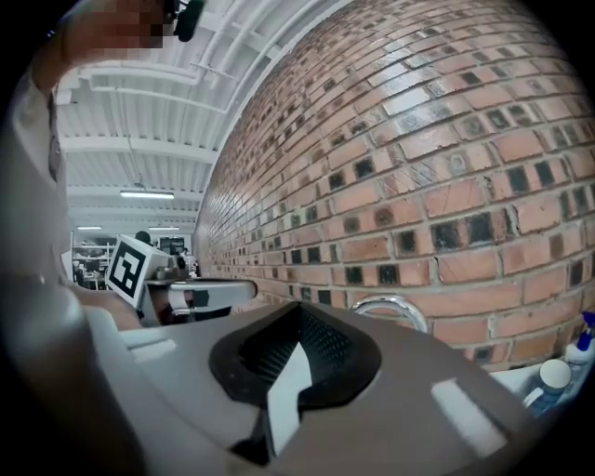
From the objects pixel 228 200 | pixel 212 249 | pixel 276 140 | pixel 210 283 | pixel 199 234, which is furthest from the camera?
pixel 199 234

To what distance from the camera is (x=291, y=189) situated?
47.7 cm

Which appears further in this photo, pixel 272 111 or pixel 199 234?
pixel 199 234

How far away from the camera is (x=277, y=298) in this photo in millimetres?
548

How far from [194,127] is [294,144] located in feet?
7.03

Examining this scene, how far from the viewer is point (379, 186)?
26.8cm

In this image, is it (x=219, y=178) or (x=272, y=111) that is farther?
(x=219, y=178)

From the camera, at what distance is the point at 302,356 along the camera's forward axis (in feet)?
1.28

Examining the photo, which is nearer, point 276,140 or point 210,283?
point 210,283

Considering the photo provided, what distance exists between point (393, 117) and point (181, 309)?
1.656 ft

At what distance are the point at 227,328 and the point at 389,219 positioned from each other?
0.31 m

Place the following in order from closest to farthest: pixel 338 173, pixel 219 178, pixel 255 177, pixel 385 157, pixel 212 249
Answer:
pixel 385 157 → pixel 338 173 → pixel 255 177 → pixel 219 178 → pixel 212 249

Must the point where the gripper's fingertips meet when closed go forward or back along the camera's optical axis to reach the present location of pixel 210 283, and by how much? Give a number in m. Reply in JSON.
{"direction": "forward", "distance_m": 0.039}

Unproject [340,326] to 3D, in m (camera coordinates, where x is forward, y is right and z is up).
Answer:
(0.068, 0.023, -0.050)

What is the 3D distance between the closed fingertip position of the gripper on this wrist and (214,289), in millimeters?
95

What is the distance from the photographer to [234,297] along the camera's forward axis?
14.7 centimetres

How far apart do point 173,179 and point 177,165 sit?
1.899 feet

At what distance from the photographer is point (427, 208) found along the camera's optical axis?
0.20 meters

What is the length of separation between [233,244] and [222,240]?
0.35 meters

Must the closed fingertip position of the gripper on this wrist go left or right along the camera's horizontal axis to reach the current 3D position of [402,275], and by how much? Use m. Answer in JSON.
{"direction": "right", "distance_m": 0.210}

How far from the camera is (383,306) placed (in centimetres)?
18.6

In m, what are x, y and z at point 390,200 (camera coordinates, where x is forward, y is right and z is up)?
(0.253, 0.187, 0.071)

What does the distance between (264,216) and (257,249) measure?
174 millimetres

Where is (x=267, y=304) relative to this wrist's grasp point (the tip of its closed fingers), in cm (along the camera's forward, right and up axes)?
(50.6, -14.3, -27.3)

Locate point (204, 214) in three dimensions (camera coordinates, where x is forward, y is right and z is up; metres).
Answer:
(2.379, -1.824, 0.399)

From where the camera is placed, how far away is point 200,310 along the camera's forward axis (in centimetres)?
12.9

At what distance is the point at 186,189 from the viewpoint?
2.92 m
